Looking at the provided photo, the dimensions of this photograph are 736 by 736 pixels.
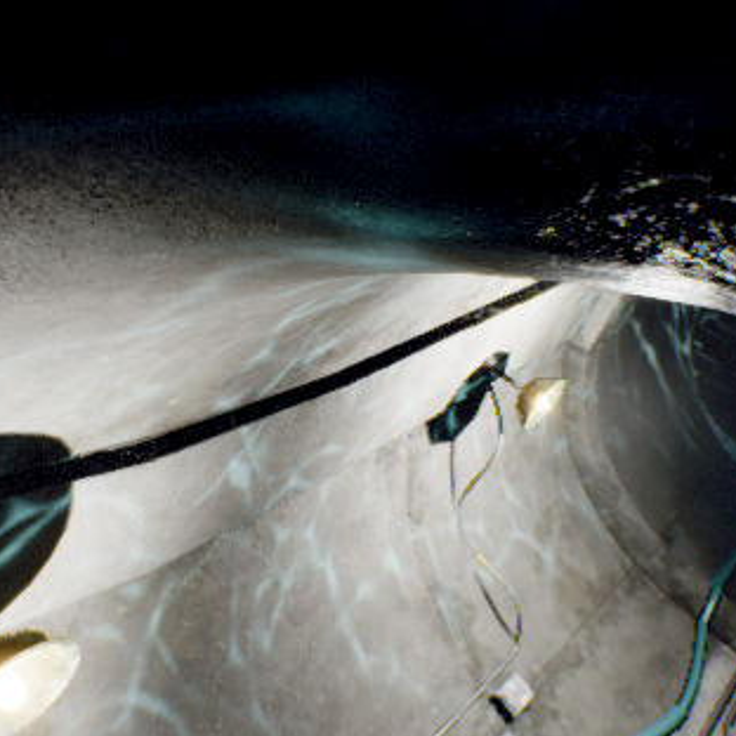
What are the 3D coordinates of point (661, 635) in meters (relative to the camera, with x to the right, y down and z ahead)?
(2.49, 2.34, 7.20)

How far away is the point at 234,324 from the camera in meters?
2.40

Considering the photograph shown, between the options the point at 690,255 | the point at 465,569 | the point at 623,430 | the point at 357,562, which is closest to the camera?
the point at 690,255

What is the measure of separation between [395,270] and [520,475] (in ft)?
19.1

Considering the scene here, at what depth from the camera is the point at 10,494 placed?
2.47 m

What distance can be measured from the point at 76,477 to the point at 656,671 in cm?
580

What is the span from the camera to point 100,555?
10.3 feet

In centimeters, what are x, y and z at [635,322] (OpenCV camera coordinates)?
(283, -52, 889)

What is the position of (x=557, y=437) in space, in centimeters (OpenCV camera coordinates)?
(173, 65, 763)

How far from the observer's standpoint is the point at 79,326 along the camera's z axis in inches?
69.8

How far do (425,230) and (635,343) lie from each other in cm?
843

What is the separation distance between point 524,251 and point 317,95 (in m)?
0.44

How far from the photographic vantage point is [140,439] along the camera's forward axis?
10.0 feet

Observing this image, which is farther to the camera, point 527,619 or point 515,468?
point 515,468

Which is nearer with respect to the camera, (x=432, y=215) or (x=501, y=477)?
(x=432, y=215)

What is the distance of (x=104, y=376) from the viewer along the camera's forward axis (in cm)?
230

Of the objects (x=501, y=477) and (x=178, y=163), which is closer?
(x=178, y=163)

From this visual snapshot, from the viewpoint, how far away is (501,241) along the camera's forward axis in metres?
1.05

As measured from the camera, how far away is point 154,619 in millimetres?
3920

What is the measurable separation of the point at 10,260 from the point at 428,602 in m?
5.11

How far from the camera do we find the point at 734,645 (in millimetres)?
7371

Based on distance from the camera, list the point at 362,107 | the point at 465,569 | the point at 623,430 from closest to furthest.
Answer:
the point at 362,107 → the point at 465,569 → the point at 623,430

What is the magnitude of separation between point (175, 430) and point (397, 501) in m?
2.76
